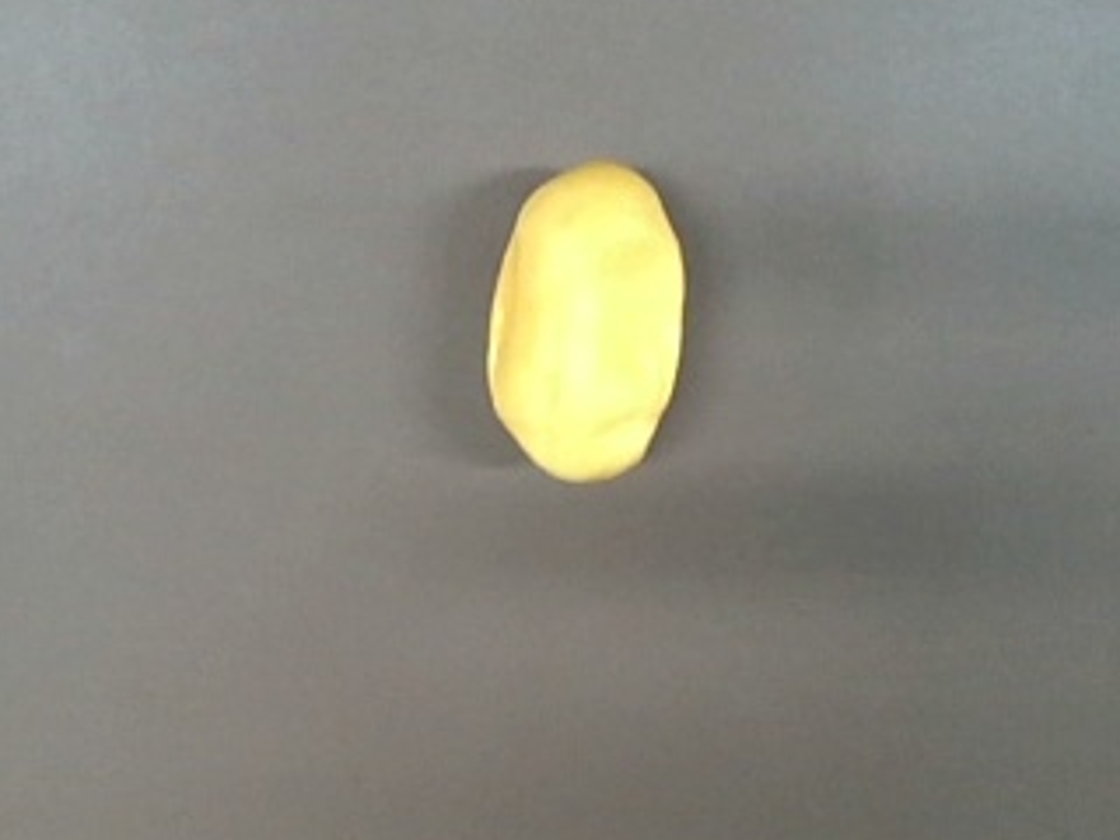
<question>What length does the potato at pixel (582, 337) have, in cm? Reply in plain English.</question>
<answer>Based on the photo, the length of the potato at pixel (582, 337) is estimated at 9.1 cm.</answer>
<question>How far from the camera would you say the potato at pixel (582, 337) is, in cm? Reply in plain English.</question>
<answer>The potato at pixel (582, 337) sits 37.7 cm from the camera.</answer>
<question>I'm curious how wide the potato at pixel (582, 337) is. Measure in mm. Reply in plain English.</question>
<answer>The real width of the potato at pixel (582, 337) is roughly 53 mm.</answer>
